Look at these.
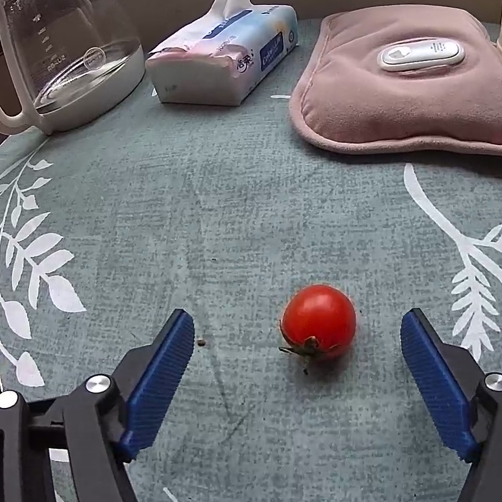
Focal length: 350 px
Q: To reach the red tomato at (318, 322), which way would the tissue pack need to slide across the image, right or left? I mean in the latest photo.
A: right
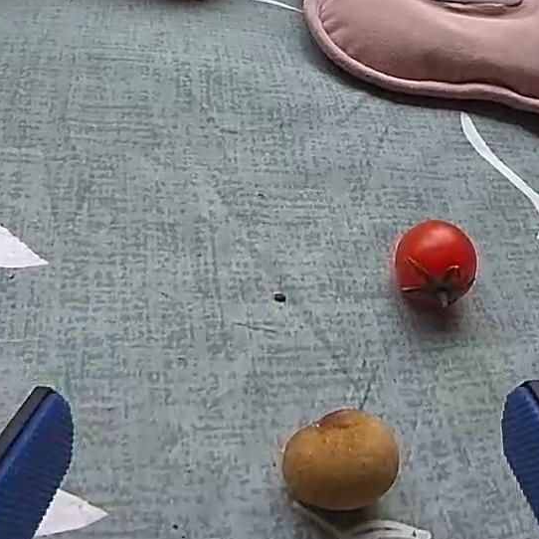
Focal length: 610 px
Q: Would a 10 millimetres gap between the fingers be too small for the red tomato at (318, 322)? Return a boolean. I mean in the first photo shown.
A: true
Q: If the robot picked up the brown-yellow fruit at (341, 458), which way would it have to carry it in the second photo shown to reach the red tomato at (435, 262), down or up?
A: up
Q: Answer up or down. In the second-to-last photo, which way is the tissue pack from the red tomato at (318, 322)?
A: up
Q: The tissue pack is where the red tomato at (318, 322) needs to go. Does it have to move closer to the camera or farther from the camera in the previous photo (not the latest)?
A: farther
